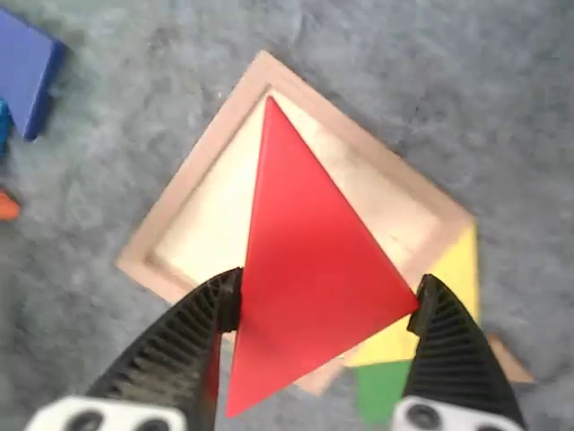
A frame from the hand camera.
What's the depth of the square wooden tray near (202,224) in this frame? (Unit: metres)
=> Around 0.198 m.
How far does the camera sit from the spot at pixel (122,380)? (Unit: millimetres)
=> Around 81 mm.
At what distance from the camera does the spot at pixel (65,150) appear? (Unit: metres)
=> Around 0.194 m.
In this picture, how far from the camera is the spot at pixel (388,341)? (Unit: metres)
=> Around 0.204 m.
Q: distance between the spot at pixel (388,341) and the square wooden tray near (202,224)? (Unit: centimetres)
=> Around 11.0 cm.
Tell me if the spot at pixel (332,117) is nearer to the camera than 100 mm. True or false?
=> False.
